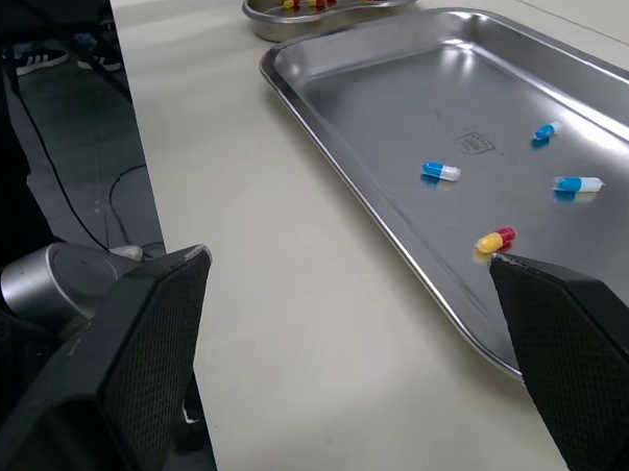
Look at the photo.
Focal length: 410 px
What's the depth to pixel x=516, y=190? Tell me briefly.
Somewhere near 228 millimetres.

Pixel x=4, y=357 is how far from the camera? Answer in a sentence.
I'd estimate 258 millimetres.

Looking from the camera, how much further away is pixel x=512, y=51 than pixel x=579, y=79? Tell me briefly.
Approximately 43 millimetres.

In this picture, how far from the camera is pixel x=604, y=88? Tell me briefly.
Depth: 266 millimetres.

